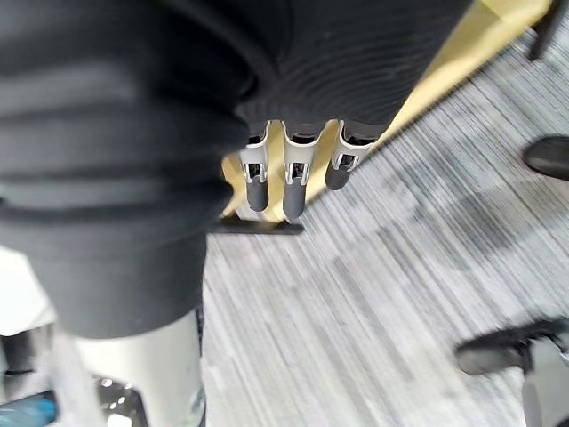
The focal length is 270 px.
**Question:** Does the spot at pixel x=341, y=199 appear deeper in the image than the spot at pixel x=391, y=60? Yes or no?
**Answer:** yes

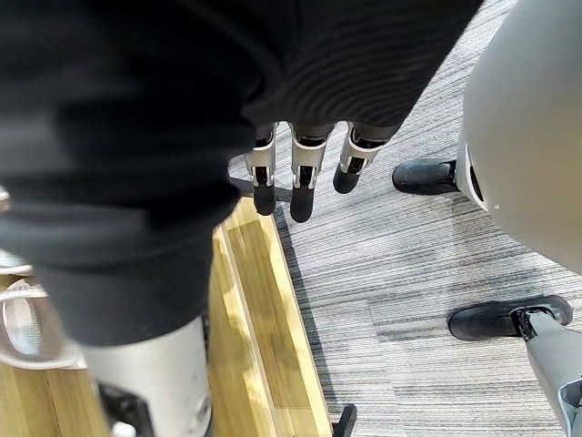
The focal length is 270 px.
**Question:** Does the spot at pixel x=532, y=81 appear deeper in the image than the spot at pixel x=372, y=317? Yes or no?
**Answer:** no

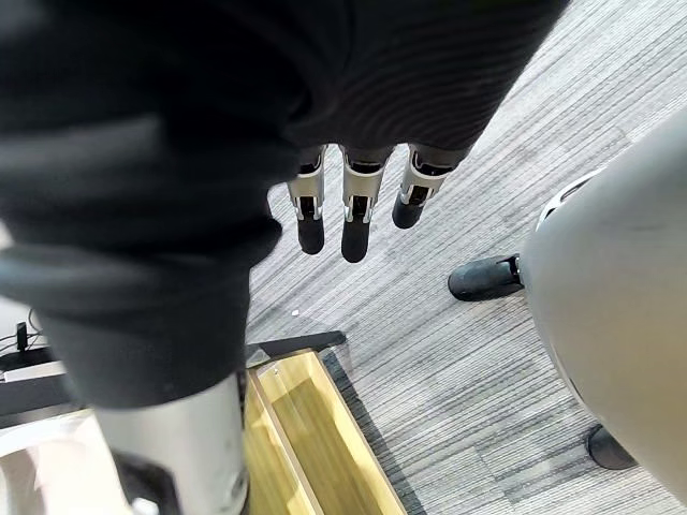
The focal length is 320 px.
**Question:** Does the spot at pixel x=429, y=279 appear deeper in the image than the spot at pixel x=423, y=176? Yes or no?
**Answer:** yes

